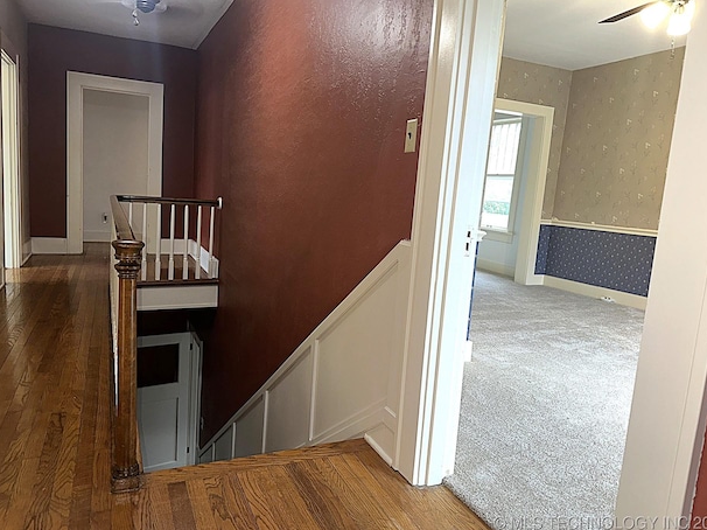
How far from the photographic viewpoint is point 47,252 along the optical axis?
19.3 feet

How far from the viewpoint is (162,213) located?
6377 millimetres

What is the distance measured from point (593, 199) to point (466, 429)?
434 cm

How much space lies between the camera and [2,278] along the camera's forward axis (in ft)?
13.6

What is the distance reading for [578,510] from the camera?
1.68 meters

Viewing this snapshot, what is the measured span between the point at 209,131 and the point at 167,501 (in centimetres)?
453

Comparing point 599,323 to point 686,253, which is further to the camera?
point 599,323

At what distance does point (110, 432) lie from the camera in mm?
2027

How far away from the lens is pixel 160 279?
15.4ft

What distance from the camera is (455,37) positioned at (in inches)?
62.8

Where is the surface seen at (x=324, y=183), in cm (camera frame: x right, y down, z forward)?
(-15, -42, 257)

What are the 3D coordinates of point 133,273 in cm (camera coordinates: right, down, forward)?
(-73, 3, 168)

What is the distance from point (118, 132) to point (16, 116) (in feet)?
7.39

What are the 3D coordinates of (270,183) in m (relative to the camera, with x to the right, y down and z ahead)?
(-0.56, -0.55, 3.42)

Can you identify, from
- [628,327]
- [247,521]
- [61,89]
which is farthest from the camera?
[61,89]

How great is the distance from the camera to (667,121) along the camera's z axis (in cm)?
486

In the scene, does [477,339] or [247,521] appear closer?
[247,521]

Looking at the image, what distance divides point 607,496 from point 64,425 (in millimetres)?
2073

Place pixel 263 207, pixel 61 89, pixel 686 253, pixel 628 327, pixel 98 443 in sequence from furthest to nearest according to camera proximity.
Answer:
pixel 61 89 > pixel 628 327 > pixel 263 207 > pixel 98 443 > pixel 686 253

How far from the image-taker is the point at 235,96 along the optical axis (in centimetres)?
441

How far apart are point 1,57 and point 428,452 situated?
4661 millimetres

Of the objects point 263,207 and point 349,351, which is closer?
point 349,351

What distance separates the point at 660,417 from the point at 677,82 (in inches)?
198
